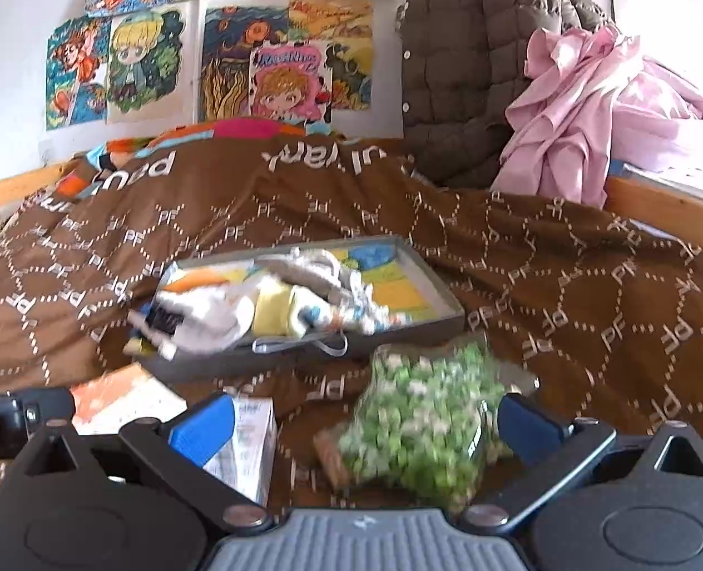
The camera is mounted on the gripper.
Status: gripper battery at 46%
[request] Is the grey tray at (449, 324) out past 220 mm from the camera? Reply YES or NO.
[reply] YES
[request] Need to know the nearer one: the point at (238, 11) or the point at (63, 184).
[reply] the point at (63, 184)
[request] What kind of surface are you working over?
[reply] I am working over a brown blanket or cover patterned with white letters and dotted lines.
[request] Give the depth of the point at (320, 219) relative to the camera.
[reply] 676 mm
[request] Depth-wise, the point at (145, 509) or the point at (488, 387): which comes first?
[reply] the point at (145, 509)
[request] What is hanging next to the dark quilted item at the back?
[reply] Draped pink fabric
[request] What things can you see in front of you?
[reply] A shallow grey box of mixed items, a clear bag of green and white pieces, a small white box, colourful pictures, pink fabric and a dark cushion
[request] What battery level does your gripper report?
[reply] 46%
